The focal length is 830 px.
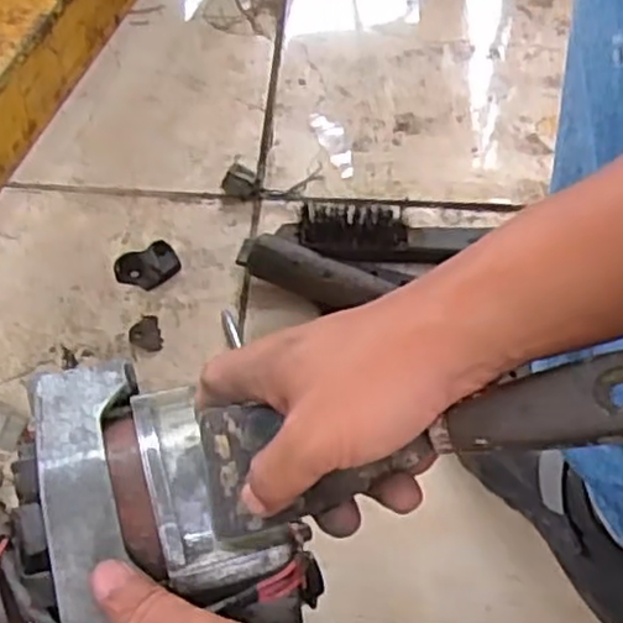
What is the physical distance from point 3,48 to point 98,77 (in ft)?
0.80

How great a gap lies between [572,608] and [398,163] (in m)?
0.45

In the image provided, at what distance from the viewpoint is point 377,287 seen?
68.4 centimetres

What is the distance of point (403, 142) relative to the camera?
2.778 ft

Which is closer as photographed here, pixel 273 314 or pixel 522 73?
pixel 273 314

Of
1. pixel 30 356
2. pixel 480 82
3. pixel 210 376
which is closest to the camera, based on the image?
pixel 210 376

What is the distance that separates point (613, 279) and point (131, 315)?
49.2 centimetres

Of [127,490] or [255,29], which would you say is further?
[255,29]

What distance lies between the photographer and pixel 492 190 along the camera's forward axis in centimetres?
80.8

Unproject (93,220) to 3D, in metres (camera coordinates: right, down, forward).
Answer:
(-0.200, -0.083, 0.765)

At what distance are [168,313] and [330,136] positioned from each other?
27.3 centimetres

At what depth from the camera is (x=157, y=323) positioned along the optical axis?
70.4 cm

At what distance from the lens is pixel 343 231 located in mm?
737

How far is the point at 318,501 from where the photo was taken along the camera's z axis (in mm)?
344

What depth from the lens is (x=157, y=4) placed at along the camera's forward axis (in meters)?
0.96

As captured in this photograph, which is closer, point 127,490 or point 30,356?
point 127,490

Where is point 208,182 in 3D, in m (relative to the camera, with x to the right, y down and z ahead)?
(-0.099, -0.122, 0.804)

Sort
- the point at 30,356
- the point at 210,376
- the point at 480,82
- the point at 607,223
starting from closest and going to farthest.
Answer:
the point at 607,223
the point at 210,376
the point at 30,356
the point at 480,82

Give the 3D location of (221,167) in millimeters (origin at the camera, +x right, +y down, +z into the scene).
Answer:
(-87, -138, 815)

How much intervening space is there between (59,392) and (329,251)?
0.36 m

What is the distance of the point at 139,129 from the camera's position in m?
0.84

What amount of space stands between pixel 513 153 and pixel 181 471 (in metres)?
0.58

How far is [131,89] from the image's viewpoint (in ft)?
2.88
